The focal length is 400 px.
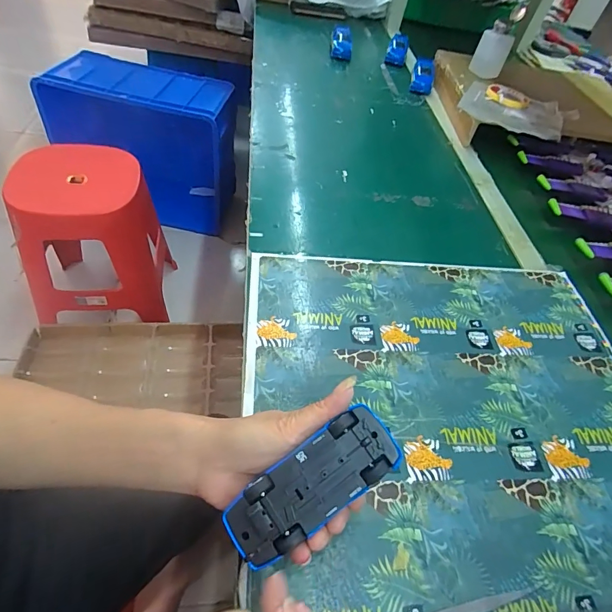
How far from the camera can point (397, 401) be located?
41.2cm

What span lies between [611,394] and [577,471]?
0.120 m

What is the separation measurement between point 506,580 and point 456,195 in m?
0.543

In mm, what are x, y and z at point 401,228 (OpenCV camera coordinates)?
(144, -117, 593)

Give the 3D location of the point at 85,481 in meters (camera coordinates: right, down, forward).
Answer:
(-0.177, 0.141, 0.317)

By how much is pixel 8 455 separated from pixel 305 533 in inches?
9.34

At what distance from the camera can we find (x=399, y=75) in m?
0.979

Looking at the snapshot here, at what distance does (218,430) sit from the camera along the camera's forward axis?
0.300 metres

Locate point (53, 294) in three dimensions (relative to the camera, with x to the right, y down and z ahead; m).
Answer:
(-0.674, -0.031, 1.055)

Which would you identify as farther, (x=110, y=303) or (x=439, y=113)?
(x=110, y=303)

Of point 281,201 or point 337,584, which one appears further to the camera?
point 281,201

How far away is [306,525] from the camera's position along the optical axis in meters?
0.269

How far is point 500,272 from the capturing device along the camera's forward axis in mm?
563

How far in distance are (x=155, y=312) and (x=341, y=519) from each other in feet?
3.184

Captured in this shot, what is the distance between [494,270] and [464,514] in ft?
1.127

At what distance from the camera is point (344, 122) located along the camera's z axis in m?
0.789

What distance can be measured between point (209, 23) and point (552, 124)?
1343 mm

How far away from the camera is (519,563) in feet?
1.090

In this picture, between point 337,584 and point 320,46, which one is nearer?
point 337,584

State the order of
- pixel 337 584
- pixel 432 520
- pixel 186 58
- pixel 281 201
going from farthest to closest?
pixel 186 58 → pixel 281 201 → pixel 432 520 → pixel 337 584

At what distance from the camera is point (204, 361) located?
104.3 cm

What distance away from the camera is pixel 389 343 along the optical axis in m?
0.459

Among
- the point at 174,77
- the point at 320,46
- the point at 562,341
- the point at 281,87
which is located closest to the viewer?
the point at 562,341
